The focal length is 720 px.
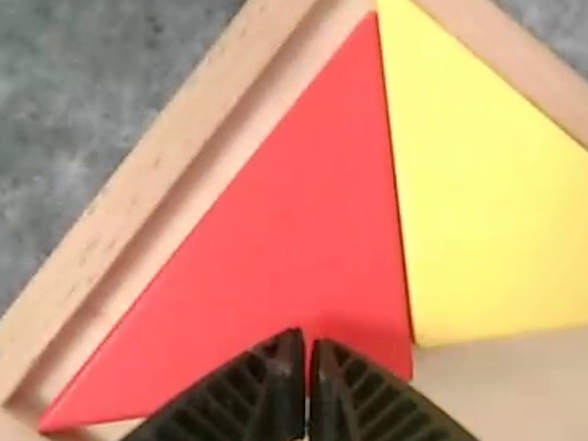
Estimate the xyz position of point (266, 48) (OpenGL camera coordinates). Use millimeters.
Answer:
(-5, 31, -134)

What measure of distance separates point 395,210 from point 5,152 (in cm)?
7.3

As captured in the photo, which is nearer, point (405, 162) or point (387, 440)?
point (387, 440)

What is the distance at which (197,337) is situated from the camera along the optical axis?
132 mm

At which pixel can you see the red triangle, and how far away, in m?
(299, 240), 0.132 m

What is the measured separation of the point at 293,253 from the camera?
0.434 feet

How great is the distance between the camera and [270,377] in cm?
11.4

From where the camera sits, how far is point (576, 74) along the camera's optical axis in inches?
5.34

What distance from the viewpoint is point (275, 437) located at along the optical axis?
115 millimetres

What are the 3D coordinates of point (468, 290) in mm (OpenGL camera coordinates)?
(33, -13, -134)

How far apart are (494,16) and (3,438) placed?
0.387ft

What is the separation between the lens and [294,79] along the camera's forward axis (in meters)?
0.138

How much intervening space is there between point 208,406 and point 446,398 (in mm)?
58

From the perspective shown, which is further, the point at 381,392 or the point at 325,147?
the point at 325,147

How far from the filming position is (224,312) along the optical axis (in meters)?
0.132

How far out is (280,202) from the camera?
5.20 inches

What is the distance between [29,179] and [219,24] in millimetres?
46

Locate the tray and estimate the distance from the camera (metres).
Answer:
[157, 160], 0.134 metres
